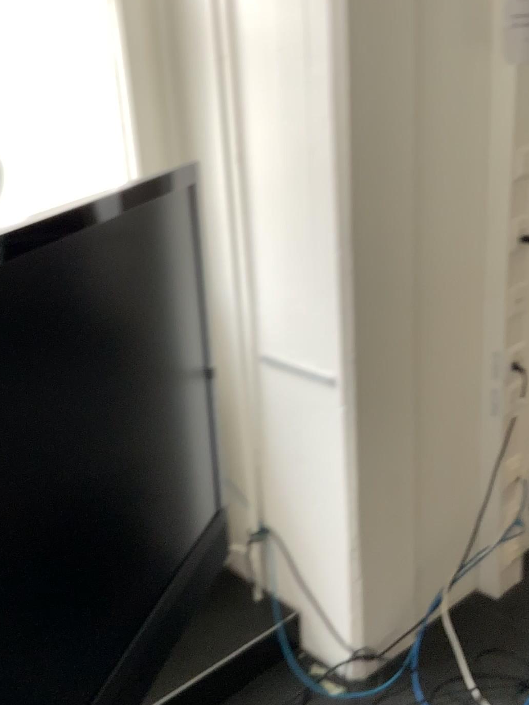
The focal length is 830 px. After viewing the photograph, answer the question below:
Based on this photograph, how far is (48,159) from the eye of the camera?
217 cm

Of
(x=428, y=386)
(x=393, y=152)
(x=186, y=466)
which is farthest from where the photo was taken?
(x=428, y=386)

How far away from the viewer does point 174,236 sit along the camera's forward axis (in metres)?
1.48

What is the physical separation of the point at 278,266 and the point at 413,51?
0.57 m

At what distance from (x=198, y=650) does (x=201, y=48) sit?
4.86 ft

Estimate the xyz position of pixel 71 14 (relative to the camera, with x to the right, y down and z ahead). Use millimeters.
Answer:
(-493, -864, 2096)

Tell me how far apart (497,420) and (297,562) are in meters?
0.67

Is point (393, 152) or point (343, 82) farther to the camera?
point (393, 152)

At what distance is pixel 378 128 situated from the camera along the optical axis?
1.77 metres

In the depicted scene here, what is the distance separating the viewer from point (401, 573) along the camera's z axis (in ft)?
7.35

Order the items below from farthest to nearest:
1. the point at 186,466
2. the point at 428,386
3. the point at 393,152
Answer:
the point at 428,386
the point at 393,152
the point at 186,466

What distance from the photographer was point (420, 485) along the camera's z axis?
7.38 feet

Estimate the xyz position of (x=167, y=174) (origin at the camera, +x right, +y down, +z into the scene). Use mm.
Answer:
(-173, -316, 1468)

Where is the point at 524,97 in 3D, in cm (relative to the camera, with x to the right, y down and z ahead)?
(65, -64, 206)

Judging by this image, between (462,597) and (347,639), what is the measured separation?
47cm

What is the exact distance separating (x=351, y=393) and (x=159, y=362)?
62 cm

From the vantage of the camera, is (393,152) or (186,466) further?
(393,152)

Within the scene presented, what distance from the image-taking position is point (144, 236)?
4.47ft

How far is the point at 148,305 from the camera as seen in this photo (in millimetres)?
1389

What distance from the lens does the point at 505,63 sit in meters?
1.97

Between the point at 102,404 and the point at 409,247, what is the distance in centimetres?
98

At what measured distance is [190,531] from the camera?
162 centimetres
